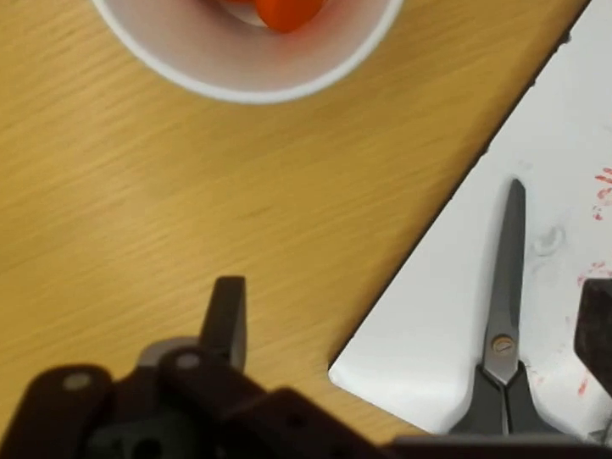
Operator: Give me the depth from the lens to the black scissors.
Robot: 31.5cm
